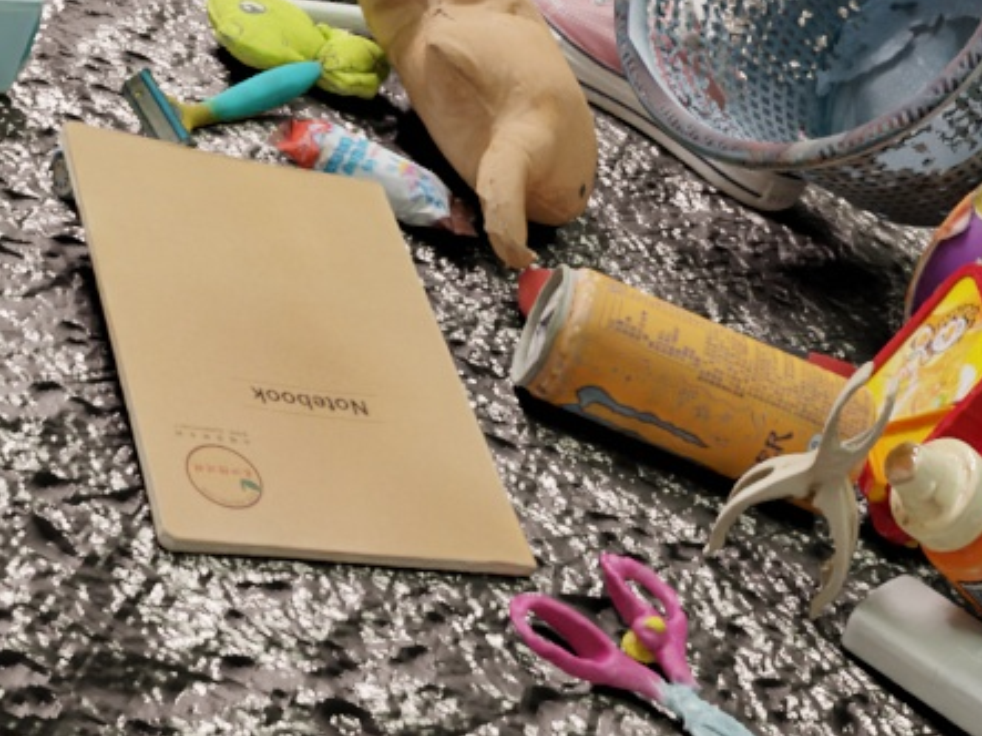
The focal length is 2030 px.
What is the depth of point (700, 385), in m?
0.82
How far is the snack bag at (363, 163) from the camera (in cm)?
94.1
